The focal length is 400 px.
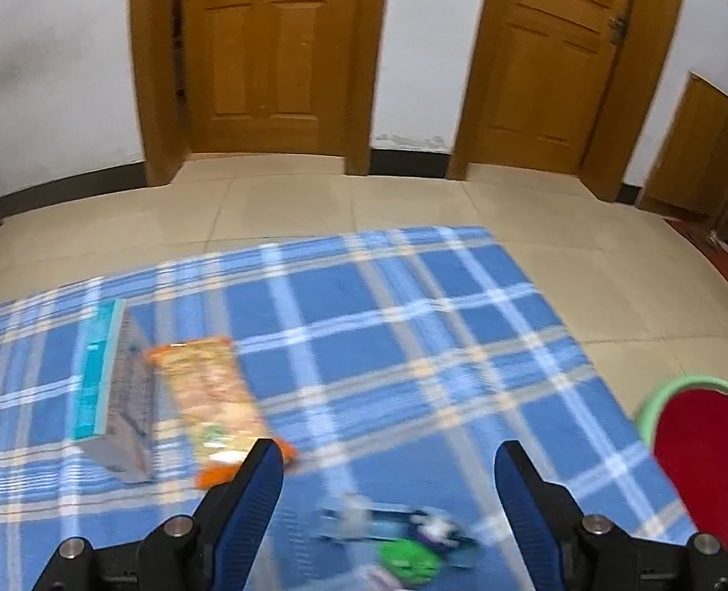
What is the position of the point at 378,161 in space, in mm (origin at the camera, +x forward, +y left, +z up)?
(1669, -55, 583)

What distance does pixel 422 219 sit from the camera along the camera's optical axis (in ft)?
4.80

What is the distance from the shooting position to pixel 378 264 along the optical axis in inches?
12.19

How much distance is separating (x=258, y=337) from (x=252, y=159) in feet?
5.75

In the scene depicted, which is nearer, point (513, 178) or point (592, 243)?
point (592, 243)

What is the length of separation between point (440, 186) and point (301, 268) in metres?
1.50

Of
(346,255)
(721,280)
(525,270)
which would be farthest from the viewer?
(721,280)

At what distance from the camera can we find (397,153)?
5.414 ft

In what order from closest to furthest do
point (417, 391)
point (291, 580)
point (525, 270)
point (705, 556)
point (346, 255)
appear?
point (705, 556) → point (291, 580) → point (417, 391) → point (346, 255) → point (525, 270)

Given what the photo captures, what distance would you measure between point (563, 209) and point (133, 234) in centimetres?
183.0

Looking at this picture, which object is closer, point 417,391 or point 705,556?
point 705,556

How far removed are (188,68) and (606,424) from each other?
204.5cm

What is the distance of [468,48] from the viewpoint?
4.394 ft

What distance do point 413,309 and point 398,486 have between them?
0.13 meters

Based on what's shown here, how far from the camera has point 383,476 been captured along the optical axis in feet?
0.60

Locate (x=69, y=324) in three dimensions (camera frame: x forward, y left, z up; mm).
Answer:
(246, 227, -14)

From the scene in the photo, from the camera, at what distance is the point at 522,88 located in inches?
65.83

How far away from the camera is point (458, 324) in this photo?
0.871 ft

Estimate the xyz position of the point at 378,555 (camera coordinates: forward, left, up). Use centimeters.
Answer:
(13.8, -0.5, -10.5)

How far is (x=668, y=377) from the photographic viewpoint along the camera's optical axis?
962 millimetres

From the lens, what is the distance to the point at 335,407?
0.697 ft

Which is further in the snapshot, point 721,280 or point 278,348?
point 721,280

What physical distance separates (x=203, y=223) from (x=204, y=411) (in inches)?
52.58
